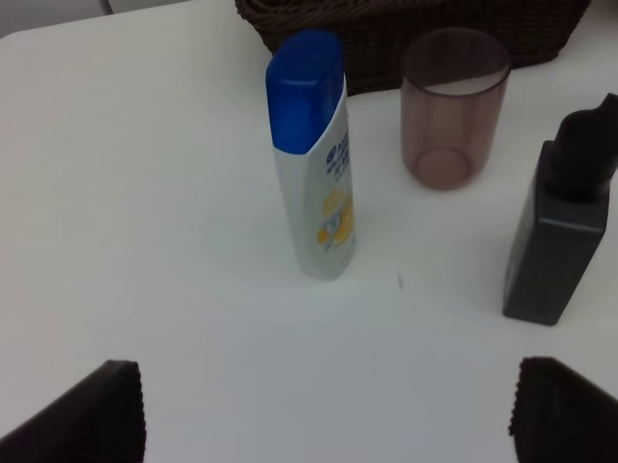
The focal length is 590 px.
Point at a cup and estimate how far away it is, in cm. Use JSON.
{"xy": [452, 106], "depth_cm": 37.0}
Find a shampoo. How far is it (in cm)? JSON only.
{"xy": [314, 159], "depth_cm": 31.1}
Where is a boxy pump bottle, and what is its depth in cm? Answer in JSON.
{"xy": [566, 231], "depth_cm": 29.5}
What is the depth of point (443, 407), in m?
0.356
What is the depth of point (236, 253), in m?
0.433
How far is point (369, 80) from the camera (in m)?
0.498
